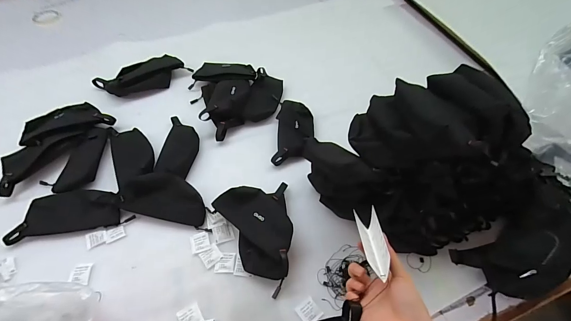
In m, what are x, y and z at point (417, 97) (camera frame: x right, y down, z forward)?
(0.231, -0.111, 0.514)

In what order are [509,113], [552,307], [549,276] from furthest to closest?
[552,307]
[549,276]
[509,113]

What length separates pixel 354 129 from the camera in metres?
0.62

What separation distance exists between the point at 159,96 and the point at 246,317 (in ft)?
2.20

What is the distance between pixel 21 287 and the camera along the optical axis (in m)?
0.53

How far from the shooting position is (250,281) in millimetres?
587

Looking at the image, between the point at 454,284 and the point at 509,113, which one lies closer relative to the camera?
the point at 509,113

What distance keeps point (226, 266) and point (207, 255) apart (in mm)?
47

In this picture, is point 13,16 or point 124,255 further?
point 13,16

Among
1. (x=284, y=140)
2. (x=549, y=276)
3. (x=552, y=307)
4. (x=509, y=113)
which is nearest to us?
(x=509, y=113)

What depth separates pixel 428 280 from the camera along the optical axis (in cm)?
59.9

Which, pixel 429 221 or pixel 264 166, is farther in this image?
pixel 264 166

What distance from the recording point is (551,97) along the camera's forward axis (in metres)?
0.70

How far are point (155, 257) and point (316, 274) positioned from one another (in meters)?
0.33

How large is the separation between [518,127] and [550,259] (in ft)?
0.85

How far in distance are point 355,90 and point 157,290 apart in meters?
0.74

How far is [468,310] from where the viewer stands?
0.57 metres

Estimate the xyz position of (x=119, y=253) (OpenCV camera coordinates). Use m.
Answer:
(-0.346, 0.193, 0.612)

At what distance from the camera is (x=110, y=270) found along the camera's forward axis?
0.59m

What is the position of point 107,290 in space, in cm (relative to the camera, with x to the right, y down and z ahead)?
(-34.7, 25.3, 57.2)

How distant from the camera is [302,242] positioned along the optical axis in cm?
63.4

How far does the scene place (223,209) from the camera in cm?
63.2

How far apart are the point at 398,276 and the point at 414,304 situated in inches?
1.37
